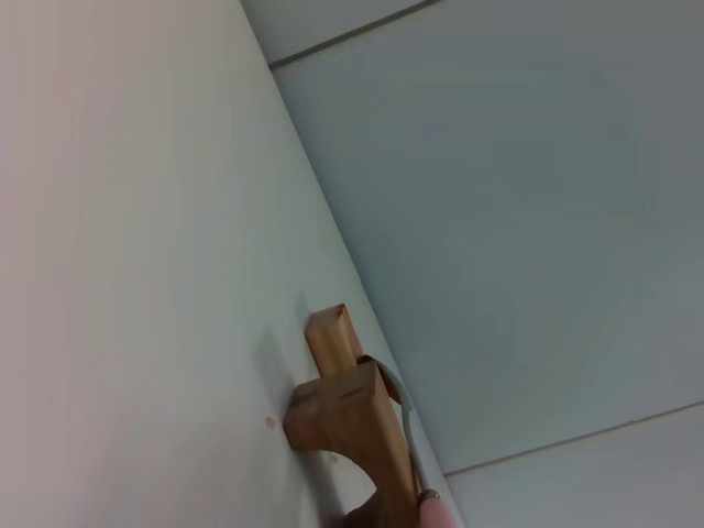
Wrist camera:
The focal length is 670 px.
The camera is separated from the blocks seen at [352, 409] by 0.187 meters.
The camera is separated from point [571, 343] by 0.551 meters.
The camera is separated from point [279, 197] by 0.311 meters.
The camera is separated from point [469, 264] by 0.511 meters.
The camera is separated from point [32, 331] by 0.098 meters.
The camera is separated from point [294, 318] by 0.254 meters.
